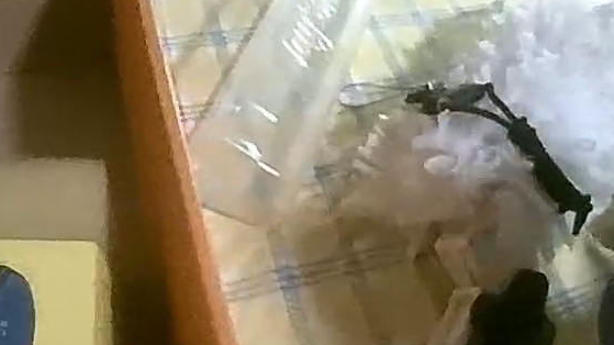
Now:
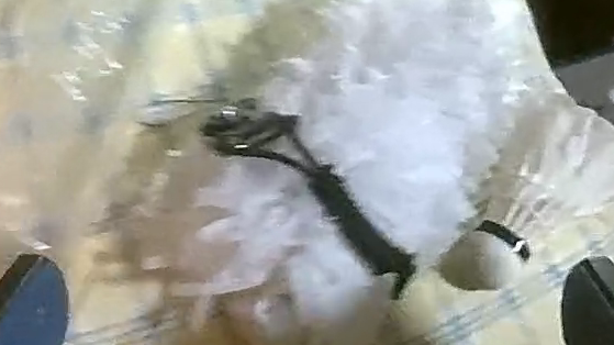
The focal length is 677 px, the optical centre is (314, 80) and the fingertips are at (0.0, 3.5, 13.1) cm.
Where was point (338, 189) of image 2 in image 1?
[532, 137]
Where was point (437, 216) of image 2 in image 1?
[602, 169]
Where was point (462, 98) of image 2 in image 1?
[613, 83]
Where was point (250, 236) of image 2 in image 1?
[465, 171]
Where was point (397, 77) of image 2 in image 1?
[563, 58]
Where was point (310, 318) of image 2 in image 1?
[506, 251]
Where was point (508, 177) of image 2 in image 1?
out of view
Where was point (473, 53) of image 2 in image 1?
out of view
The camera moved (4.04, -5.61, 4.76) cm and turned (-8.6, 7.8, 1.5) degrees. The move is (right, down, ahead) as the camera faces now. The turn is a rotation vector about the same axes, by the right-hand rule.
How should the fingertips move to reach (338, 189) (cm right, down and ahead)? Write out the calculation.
Same point in image 1: (532, 137)
Lens distortion: small
Without the rotation = (532, 137) rotated by (8.6, -7.8, -1.5) degrees = (434, 30)
Disparity in y = 30 - 189 = -159 px
Pixels from centre = 30 - 80 = -50 px
Depth = (focal length × move down - pixels from centre × move ahead) / disparity = (677 × (-5.61) - (-50) × 4.76) / (-159) = (-3797.97 - (-238)) / (-159) = -3559.97 / (-159) = 22.4 cm
Right of the camera = (x - centre x) × depth / focal length = (338 - 314) × 22.4 / 677 = 0.8 cm
Down from the camera = (y - centre y) × depth / focal length = (189 - 80) × 22.4 / 677 = 3.6 cm
Offset = (right, down, depth) - fingertips = (0.8, 3.6, 22.4) - (0.0, 3.5, 13.1) = (0.8, 0.1, 9.3) cm
Between the fingers? no
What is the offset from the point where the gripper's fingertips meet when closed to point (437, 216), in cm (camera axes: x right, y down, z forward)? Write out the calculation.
Same point in image 1: (602, 169)
Lens distortion: noticeable, but triangulation still works here
Without the rotation = (602, 169) rotated by (8.6, -7.8, -1.5) degrees = (498, 59)
Disparity in y = 59 - 216 = -157 px
Pixels from centre = 59 - 80 = -21 px
Depth = (focal length × move down - pixels from centre × move ahead) / disparity = (677 × (-5.61) - (-21) × 4.76) / (-157) = (-3797.97 - (-99.96)) / (-157) = -3698.01 / (-157) = 23.6 cm
Right of the camera ≈ 4.4 cm
Down from the camera ≈ 4.9 cm
Offset = (right, down, depth) - fingertips = (4.4, 4.9, 23.6) - (0.0, 3.5, 13.1) = (4.4, 1.4, 10.5) cm
Between the fingers? no
